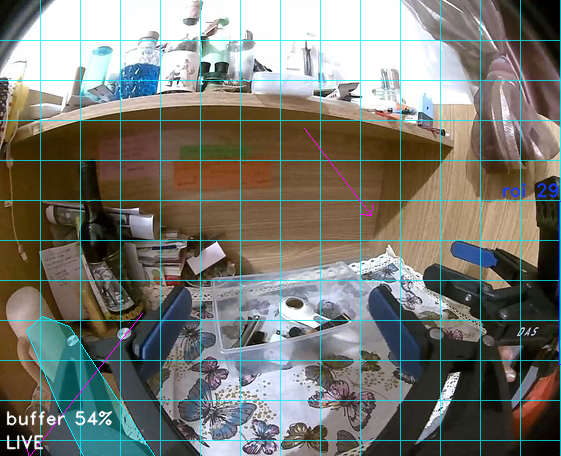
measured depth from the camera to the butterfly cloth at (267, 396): 0.214 metres
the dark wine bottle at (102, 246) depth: 0.215 metres
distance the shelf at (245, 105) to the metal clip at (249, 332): 0.316 metres
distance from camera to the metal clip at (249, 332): 0.313 metres
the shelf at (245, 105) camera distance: 0.197 metres
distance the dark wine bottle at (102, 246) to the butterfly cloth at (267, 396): 0.294 metres
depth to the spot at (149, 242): 0.322 metres
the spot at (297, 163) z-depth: 0.461 metres
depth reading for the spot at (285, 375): 0.248 metres
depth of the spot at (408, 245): 0.472 metres
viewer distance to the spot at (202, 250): 0.386 metres
